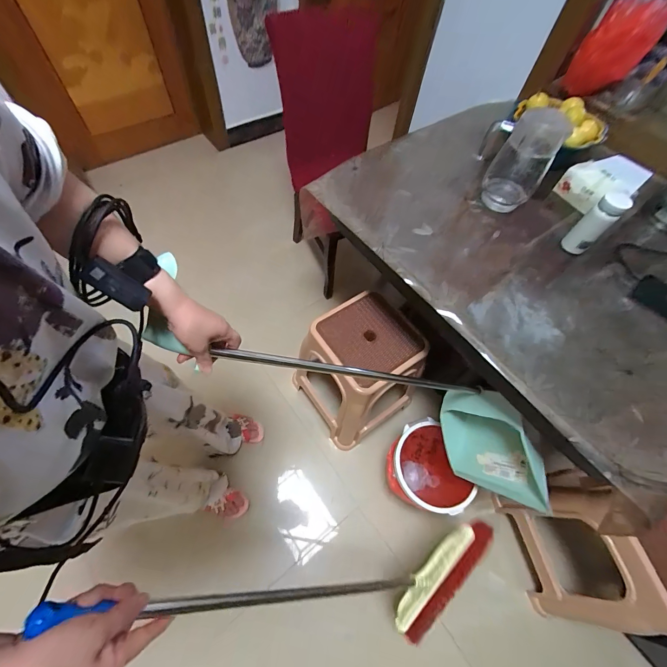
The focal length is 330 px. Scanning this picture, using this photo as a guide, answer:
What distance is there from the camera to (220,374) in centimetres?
133.6

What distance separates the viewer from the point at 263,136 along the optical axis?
6.564 ft

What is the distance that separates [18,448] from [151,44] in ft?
6.624

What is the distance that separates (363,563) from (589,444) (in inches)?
33.05

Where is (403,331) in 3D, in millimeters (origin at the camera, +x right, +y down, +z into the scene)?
(209, -6, 980)

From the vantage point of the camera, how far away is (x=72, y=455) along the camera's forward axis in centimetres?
33.6

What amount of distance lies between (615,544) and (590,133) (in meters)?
1.020

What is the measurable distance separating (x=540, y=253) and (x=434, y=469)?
2.442 feet

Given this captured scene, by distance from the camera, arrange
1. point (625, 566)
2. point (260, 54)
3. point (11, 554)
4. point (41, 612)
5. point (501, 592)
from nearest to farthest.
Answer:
1. point (41, 612)
2. point (11, 554)
3. point (625, 566)
4. point (501, 592)
5. point (260, 54)

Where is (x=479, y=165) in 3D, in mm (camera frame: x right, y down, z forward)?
(381, -439, 846)

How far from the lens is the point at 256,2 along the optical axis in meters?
1.380

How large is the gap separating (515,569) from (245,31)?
2.448 meters

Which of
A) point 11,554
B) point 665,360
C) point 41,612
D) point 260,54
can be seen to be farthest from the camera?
point 260,54

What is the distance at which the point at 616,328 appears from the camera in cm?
68.2

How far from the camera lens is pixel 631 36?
0.783 m

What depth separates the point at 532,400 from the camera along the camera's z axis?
0.608 m

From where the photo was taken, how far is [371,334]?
3.219 ft

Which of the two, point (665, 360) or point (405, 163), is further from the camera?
point (405, 163)

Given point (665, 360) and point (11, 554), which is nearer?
point (11, 554)

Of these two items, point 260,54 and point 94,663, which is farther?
point 260,54

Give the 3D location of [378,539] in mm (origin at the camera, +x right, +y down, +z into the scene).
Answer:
(152, 697, 1120)

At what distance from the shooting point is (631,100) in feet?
2.851

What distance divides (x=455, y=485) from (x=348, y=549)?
1.384ft
